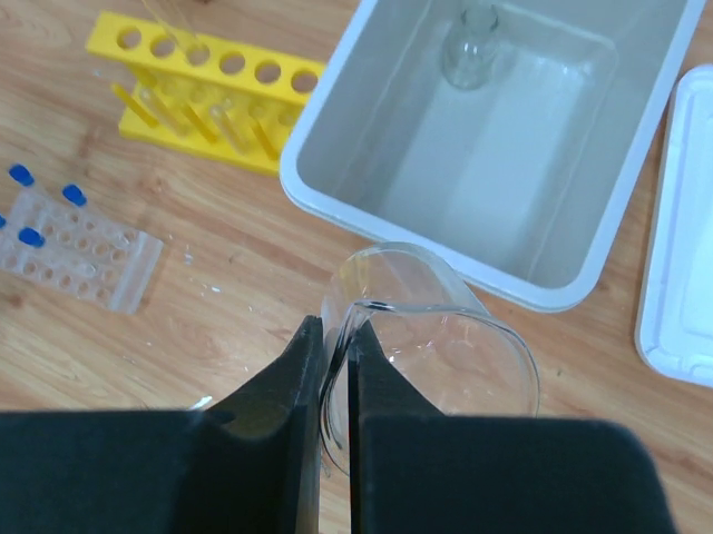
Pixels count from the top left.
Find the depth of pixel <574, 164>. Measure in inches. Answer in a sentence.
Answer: Relative to the camera, pixel <574, 164> sits at a depth of 16.3 inches.
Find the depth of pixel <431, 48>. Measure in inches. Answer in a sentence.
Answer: Relative to the camera, pixel <431, 48> sits at a depth of 18.7 inches.
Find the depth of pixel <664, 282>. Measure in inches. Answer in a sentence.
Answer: Relative to the camera, pixel <664, 282> sits at a depth of 16.5 inches.
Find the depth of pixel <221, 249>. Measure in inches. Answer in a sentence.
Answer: Relative to the camera, pixel <221, 249> sits at a depth of 18.0 inches.
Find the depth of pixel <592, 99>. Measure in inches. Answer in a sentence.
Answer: Relative to the camera, pixel <592, 99> sits at a depth of 17.3 inches.
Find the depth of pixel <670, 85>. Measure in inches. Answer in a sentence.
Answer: Relative to the camera, pixel <670, 85> sits at a depth of 11.9 inches.
